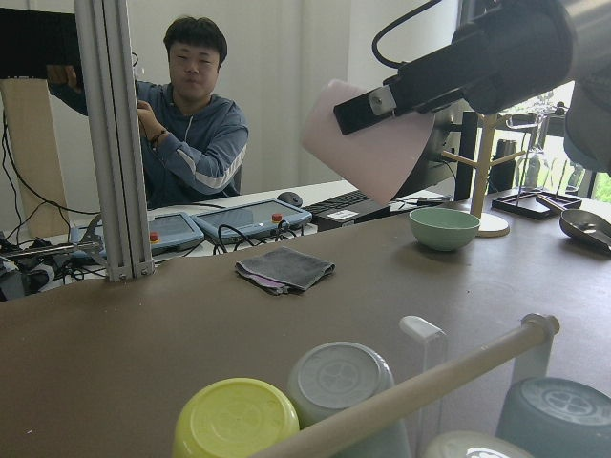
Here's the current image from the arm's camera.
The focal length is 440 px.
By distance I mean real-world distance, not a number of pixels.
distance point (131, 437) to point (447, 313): 17 inches
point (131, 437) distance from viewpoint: 16 inches
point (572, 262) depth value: 32 inches
